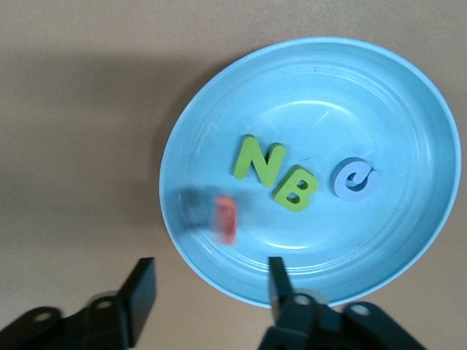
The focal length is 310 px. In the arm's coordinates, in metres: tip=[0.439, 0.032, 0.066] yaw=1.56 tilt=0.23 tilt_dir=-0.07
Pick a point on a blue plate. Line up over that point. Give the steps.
Blue plate: at (389, 84)
Going straight down, the gripper lands at: (216, 209)
Offset right in the picture ≈ 0.111 m
Offset up in the picture ≈ 0.088 m
Picture right, in the arm's axes = (cos(yaw), sin(yaw)) = (cos(1.56), sin(1.56)) = (0.011, 1.000)
Picture up, in the arm's axes = (-sin(yaw), cos(yaw)) = (-1.000, 0.011)
Move = offset right × picture right + offset up × picture up = 0.111 × (0.011, 1.000) + 0.088 × (-1.000, 0.011) = (-0.087, 0.112) m
Goal = tip + move = (0.439, 0.032) + (-0.087, 0.112) = (0.352, 0.144) m
Distance to move = √((-0.087)² + 0.112²) = 0.142 m
Lined up already (within 0.02 m)? 0.142 ≥ 0.02, so no
